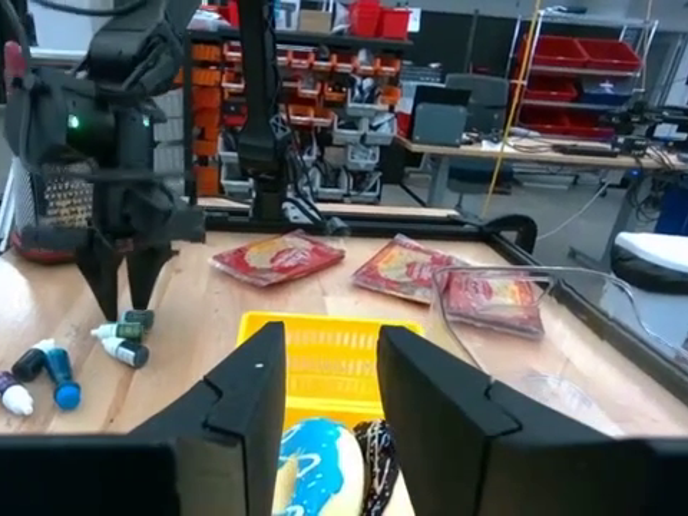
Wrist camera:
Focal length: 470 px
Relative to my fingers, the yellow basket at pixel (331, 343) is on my right.
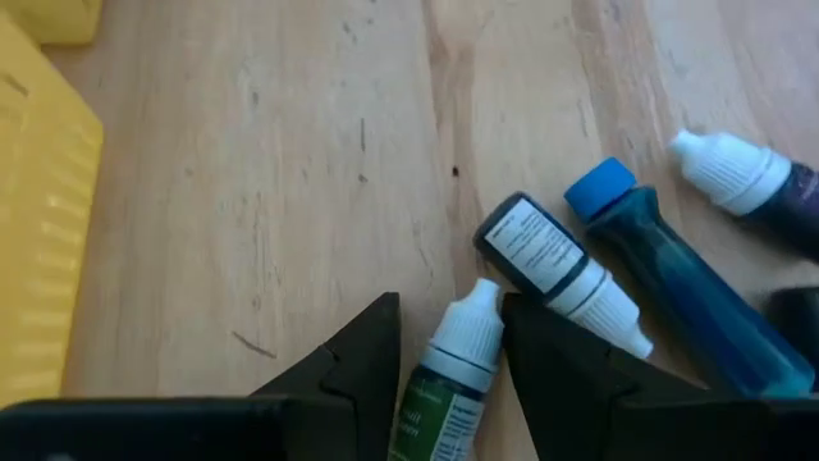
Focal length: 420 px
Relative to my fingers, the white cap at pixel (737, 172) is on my right.
